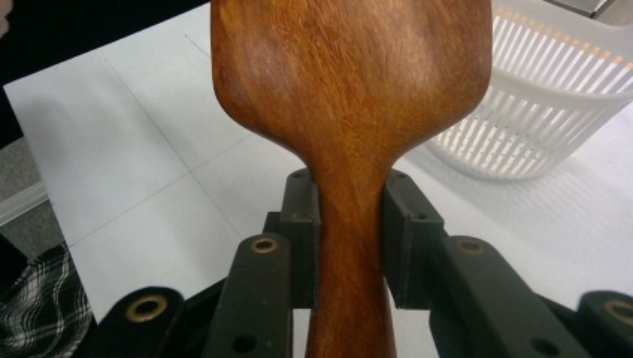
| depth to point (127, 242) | 0.250 m |
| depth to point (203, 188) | 0.274 m |
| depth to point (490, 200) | 0.251 m |
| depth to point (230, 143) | 0.301 m |
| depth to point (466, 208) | 0.249 m |
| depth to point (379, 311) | 0.083 m |
